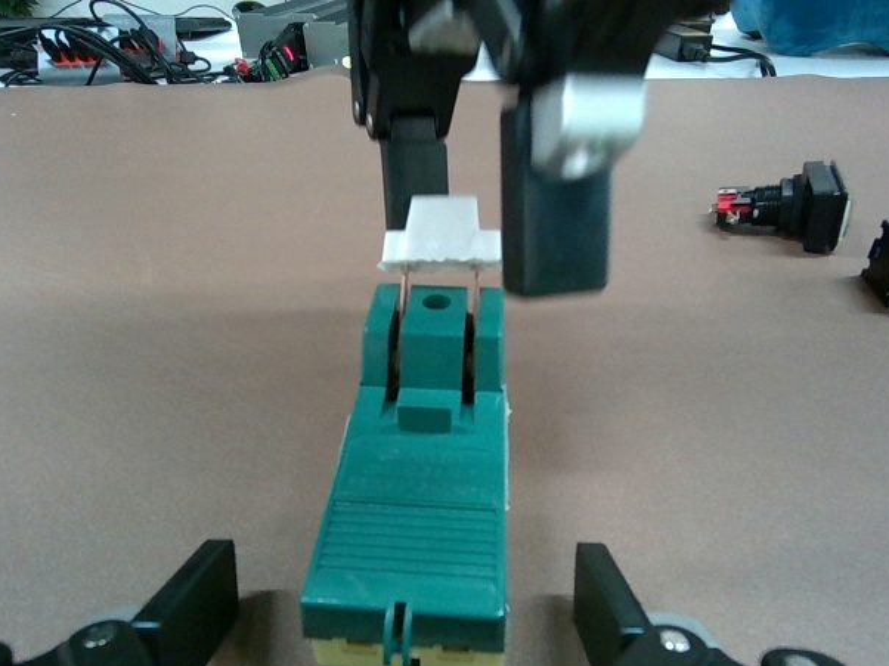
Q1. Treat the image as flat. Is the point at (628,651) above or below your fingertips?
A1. Below.

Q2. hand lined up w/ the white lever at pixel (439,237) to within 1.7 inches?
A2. Nope.

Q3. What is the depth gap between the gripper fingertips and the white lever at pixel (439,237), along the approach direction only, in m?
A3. 0.028 metres.

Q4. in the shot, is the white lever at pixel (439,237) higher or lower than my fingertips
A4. Higher.

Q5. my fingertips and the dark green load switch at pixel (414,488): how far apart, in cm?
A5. 4.0 centimetres.

